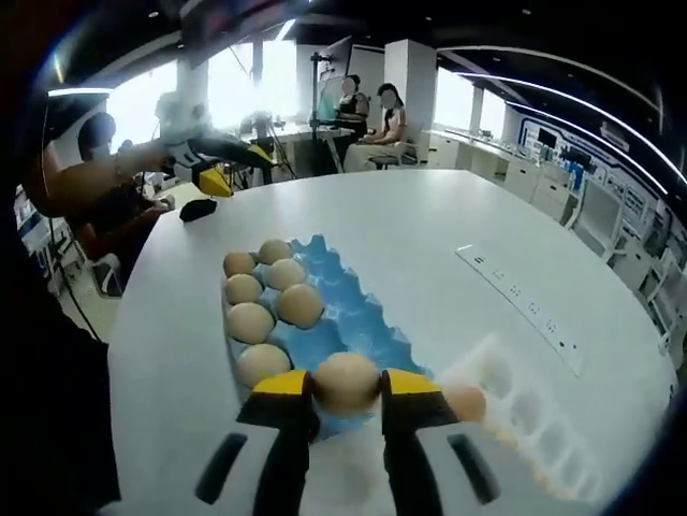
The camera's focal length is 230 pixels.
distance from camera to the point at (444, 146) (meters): 2.580
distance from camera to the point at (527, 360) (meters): 0.187
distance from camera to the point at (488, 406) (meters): 0.129
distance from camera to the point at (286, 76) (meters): 2.956
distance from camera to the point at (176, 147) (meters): 0.206
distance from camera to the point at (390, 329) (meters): 0.201
